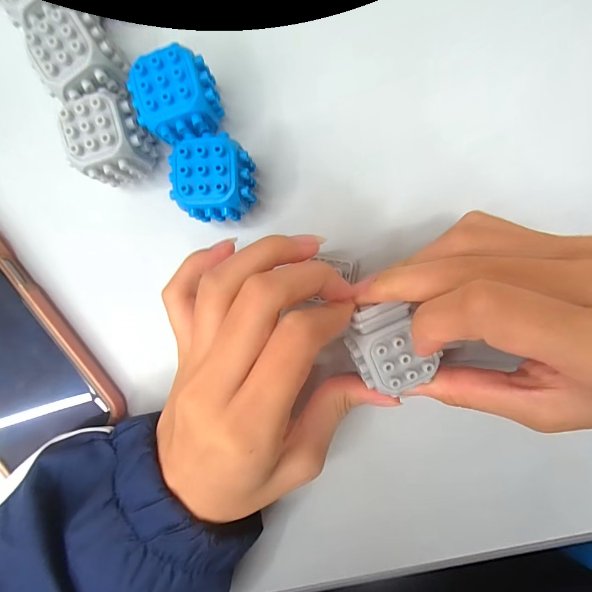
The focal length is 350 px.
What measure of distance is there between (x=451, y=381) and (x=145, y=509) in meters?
0.146

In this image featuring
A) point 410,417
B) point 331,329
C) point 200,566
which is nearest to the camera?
point 331,329

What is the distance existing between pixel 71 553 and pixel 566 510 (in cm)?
24.3

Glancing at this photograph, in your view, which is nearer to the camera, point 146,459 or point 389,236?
point 146,459

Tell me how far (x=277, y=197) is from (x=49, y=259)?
0.143 m

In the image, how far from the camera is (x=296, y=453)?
151 mm

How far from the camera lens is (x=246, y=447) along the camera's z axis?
11.9 cm

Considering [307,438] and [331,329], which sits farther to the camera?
[307,438]

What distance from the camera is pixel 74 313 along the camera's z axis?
0.669 feet

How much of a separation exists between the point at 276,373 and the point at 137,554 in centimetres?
11.0

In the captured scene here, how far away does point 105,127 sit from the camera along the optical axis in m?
0.158

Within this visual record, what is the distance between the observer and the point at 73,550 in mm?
158

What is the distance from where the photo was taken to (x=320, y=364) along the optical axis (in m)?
0.189

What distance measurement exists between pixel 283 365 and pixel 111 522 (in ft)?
0.380

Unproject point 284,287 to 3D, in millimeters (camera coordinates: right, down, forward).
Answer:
(-4, -3, 125)

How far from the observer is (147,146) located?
17.4 centimetres

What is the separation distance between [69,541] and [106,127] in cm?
19.0

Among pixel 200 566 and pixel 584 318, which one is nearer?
pixel 584 318

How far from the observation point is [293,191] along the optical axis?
0.608 feet

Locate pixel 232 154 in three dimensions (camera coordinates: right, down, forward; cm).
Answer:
(-2.8, -6.3, 15.5)

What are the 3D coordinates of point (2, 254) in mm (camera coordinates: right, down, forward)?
(-165, -23, 196)

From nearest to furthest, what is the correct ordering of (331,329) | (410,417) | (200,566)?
(331,329)
(200,566)
(410,417)

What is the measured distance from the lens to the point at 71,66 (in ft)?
0.522
